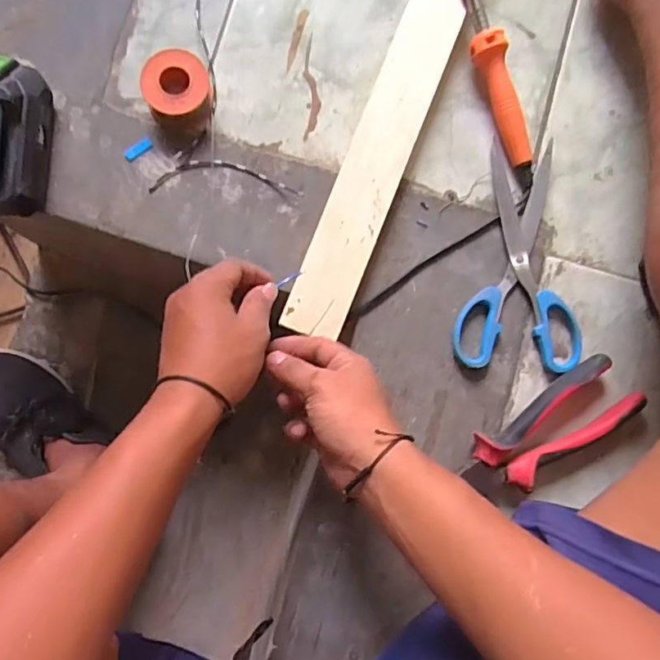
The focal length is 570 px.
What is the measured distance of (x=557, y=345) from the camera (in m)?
0.498

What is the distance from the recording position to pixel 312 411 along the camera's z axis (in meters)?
0.377

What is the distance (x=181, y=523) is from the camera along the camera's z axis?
0.681 m

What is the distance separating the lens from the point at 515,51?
519 mm

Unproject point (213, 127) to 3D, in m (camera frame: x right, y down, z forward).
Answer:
(-0.103, -0.178, 0.499)

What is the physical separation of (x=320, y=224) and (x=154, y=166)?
15.5 centimetres

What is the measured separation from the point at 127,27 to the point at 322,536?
0.479m

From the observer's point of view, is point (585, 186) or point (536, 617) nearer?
point (536, 617)

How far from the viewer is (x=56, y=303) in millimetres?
705

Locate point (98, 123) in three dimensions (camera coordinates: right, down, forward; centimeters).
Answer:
(-20.3, -18.1, 49.6)

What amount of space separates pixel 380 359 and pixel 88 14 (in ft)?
1.333

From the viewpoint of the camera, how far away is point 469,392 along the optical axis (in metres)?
0.483

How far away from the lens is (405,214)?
49.7 centimetres

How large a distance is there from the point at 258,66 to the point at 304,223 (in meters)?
0.151

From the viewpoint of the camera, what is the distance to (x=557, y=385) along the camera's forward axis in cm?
47.5

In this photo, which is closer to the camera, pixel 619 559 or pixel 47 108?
pixel 619 559

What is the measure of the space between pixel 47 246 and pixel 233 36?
0.360 m

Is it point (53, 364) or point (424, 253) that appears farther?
point (53, 364)

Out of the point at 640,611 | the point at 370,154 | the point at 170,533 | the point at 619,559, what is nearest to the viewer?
the point at 640,611

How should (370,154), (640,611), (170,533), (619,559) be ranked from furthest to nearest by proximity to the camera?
1. (170,533)
2. (370,154)
3. (619,559)
4. (640,611)

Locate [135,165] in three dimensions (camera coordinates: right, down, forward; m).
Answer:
(-0.170, -0.143, 0.493)

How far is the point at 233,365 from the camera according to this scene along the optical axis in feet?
1.151

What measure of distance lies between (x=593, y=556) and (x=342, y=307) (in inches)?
9.83
